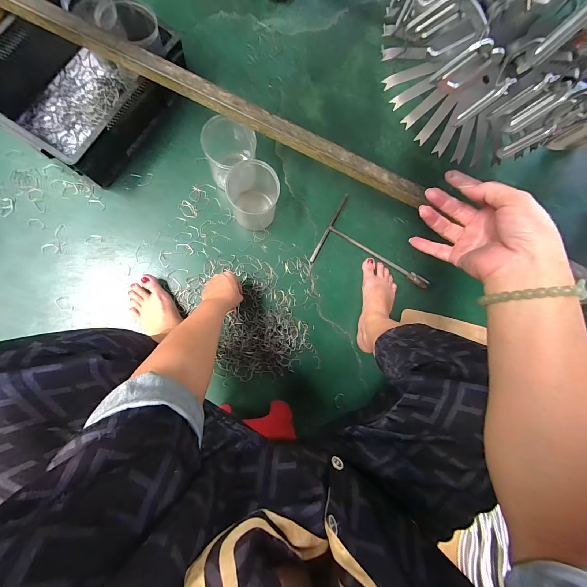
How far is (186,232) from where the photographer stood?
634mm

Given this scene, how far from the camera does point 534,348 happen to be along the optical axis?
0.213 metres

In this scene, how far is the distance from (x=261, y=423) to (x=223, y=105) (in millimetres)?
603

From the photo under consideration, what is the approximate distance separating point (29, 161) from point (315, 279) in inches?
26.69

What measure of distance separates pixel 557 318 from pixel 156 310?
606mm

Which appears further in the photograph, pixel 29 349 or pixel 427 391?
pixel 427 391

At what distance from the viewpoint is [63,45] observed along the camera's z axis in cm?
60.4

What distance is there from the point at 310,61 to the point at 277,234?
18.30 inches

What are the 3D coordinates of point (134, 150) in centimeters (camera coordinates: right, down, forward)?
(-35.6, -32.0, 62.2)

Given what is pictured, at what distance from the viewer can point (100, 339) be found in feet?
1.034

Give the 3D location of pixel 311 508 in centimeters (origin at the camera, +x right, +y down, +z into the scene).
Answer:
(1.4, 16.8, 21.7)

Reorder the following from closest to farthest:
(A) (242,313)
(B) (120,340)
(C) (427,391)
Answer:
(C) (427,391) → (B) (120,340) → (A) (242,313)

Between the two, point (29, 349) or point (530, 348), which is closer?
point (530, 348)

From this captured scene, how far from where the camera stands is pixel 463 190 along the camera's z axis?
27.7 centimetres

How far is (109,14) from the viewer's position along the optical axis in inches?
21.62

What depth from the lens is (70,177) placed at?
23.97 inches

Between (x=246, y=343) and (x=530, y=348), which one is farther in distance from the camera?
(x=246, y=343)

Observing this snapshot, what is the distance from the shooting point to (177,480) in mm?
197

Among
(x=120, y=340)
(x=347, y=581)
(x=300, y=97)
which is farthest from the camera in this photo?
(x=300, y=97)

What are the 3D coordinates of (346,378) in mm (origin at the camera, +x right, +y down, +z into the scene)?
(128, 207, 676)

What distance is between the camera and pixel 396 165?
754 millimetres

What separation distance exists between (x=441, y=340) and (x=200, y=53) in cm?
85.3

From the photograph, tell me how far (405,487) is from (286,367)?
380mm
